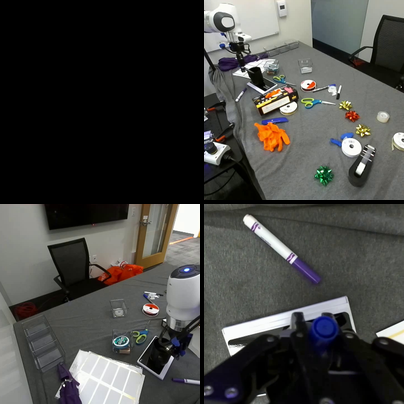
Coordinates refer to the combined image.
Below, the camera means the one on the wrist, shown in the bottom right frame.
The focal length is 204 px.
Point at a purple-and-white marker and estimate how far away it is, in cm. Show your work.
Pixel: (277, 245)
Opposite edges: (244, 216), (319, 282)
Apparent span = sqrt((319 - 244)^2 + (282 - 216)^2) = 100 px
Physical span: about 13.7 cm
Distance = focal length * physical span / apparent span = 204 * 13.7 / 100 = 27.9 cm
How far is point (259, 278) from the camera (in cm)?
30.7
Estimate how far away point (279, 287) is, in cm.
30.4
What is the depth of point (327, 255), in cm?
28.3
